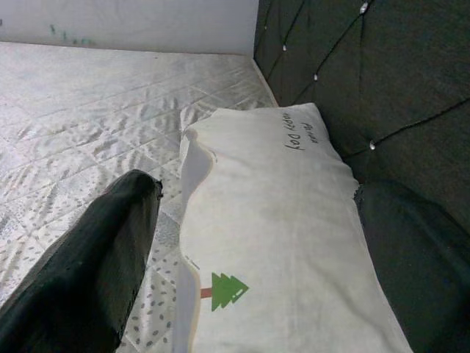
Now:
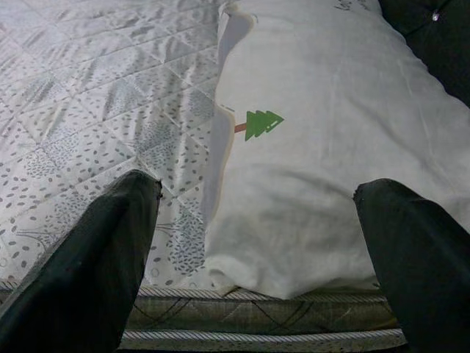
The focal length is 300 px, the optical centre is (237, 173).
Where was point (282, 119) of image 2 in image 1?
[247, 287]
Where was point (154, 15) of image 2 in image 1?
[117, 127]
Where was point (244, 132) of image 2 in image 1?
[210, 299]
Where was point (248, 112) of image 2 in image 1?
[213, 275]
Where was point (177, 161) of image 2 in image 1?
[143, 305]
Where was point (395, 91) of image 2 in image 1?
[349, 248]
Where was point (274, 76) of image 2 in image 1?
[236, 233]
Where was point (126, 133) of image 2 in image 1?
hidden
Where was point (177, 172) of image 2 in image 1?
[143, 320]
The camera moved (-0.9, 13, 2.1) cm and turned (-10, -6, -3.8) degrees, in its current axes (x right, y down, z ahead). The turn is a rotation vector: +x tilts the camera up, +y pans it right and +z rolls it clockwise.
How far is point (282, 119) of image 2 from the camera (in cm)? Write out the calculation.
Same point in image 1: (247, 287)
Lens distortion: small
With the camera's turn undone = (247, 287) rotated by (10, 6, 3.8) degrees = (272, 232)
Disparity in y = 232 − 119 = 113 px
Pixels from centre = 232 − 173 = 59 px
Depth = (focal length × move down − pixels from centre × move ahead) ÷ disparity = (300 × 13 − 59 × 2.1) ÷ 113 = (3900 − 123.9) ÷ 113 = 3776.1 ÷ 113 = 33.4 cm
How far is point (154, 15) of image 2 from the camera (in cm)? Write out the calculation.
Same point in image 1: (117, 127)
Lens distortion: small
With the camera's turn undone = (117, 127) rotated by (10, 6, 3.8) degrees = (153, 67)
Disparity in y = 67 − 15 = 52 px
Pixels from centre = 67 − 173 = -106 px
Depth = (focal length × move down − pixels from centre × move ahead) ÷ disparity = (300 × 13 − (-106) × 2.1) ÷ 52 = (3900 − (-222.6)) ÷ 52 = 4122.6 ÷ 52 = 79.3 cm
